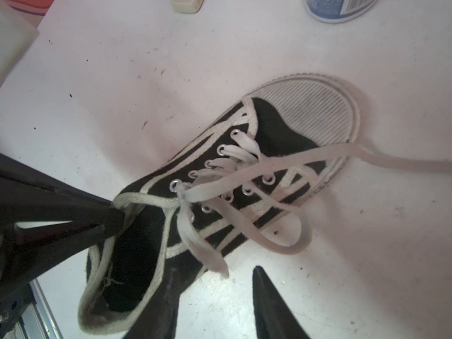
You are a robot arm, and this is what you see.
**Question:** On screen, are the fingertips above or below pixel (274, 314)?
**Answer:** Above

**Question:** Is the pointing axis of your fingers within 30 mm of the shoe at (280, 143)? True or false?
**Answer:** False

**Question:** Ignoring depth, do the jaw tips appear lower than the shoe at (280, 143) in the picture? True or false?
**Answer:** True

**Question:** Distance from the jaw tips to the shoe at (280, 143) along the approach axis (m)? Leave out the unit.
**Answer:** 0.077

